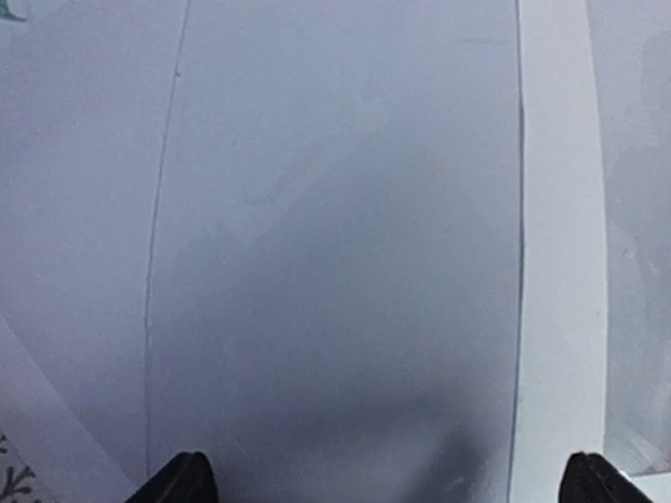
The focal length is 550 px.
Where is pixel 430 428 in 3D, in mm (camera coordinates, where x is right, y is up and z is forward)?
(20, -39, 113)

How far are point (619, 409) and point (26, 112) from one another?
0.535ft

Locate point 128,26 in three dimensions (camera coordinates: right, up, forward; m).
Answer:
(-0.054, 0.056, 0.124)

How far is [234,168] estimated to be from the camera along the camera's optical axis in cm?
12.0

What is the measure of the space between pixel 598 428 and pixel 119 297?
115 mm

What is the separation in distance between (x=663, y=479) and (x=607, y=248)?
6.6 centimetres

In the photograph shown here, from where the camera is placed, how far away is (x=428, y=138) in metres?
0.130

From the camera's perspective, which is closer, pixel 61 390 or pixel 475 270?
pixel 61 390

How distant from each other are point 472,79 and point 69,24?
107 millimetres

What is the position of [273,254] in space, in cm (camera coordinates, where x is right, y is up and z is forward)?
(-1.3, -0.1, 11.7)

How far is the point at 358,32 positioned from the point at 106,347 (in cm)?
9.8

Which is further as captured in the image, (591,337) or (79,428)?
(591,337)

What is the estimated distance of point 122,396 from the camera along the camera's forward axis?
0.345 feet

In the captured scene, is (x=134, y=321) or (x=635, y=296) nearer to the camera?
(x=134, y=321)

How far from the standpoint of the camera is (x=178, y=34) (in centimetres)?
12.5

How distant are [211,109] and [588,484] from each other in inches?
4.37

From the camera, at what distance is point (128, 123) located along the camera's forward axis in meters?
0.118

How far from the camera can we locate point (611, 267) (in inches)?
5.11

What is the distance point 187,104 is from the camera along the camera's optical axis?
12.2 centimetres

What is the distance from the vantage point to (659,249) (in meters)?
0.134

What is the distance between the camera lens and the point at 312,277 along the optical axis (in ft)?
0.385
